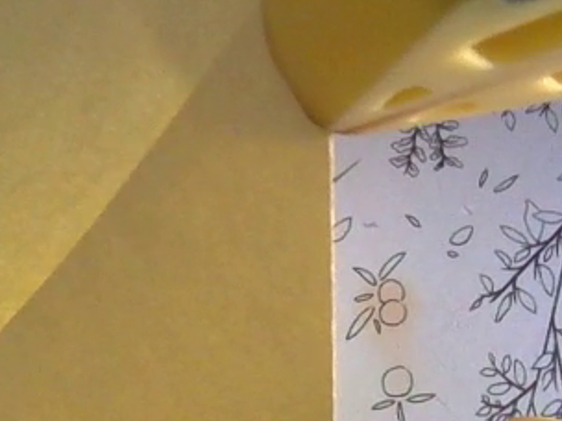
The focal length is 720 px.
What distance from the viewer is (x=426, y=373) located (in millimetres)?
135

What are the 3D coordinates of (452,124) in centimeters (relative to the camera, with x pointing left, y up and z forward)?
(-3.5, 1.8, 14.8)

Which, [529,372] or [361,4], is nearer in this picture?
[361,4]

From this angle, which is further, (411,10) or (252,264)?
(252,264)

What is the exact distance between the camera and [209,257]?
0.095m

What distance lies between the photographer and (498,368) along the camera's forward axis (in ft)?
0.443

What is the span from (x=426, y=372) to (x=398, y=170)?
40 millimetres

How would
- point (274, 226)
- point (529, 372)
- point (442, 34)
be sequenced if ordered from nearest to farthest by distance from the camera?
point (442, 34) < point (274, 226) < point (529, 372)

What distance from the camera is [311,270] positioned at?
0.087 m

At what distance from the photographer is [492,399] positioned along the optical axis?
133 mm

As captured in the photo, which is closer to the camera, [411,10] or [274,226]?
[411,10]

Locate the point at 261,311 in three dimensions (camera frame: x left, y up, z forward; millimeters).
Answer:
(3, -13, 91)

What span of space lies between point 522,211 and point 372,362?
42mm

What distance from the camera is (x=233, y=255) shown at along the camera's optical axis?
3.64 inches

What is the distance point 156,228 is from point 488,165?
75mm

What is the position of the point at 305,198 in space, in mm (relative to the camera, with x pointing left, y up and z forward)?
(-3, 1, 87)

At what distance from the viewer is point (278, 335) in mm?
90

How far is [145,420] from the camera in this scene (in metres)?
0.100

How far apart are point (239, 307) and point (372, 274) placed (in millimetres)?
53

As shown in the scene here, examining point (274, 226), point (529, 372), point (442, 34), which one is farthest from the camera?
point (529, 372)

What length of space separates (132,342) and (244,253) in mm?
23

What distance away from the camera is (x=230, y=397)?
9.3cm
